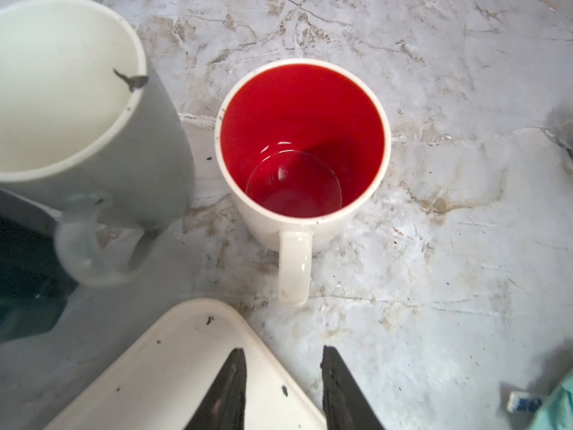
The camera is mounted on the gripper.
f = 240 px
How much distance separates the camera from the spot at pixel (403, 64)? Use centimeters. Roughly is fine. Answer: 24 centimeters
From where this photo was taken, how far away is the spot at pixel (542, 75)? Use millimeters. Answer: 241 millimeters
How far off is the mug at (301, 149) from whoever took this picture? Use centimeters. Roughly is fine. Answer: 18 centimeters
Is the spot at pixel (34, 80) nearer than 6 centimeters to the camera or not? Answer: no
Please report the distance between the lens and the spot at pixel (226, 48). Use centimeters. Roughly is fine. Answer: 24 centimeters
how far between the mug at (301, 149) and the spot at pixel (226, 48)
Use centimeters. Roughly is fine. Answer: 14 centimeters
